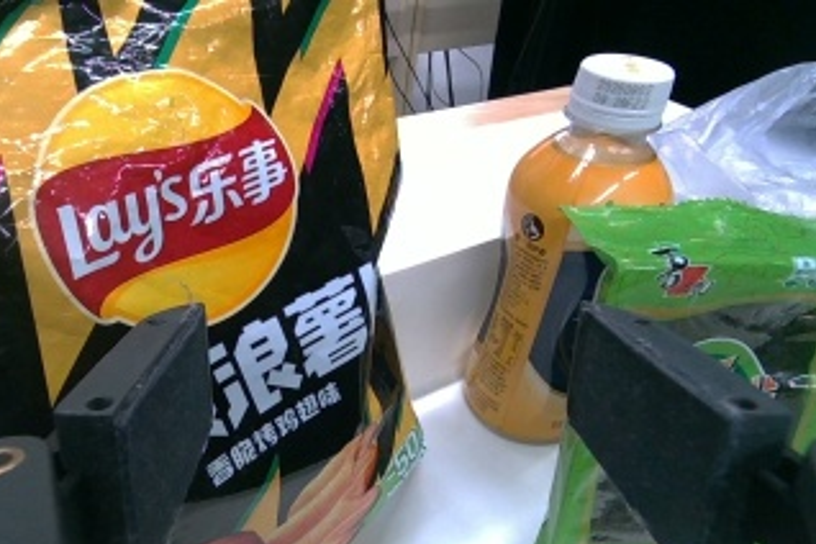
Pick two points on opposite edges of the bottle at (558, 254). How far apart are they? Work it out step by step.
Actual size ≈ 16.6 cm
Endpoints: (479, 420), (652, 59)
Apparent size = √((652 - 479)² + (420 - 59)²) = 400 px
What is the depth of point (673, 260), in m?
0.16
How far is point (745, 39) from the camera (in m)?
1.20
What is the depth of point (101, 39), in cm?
11.6
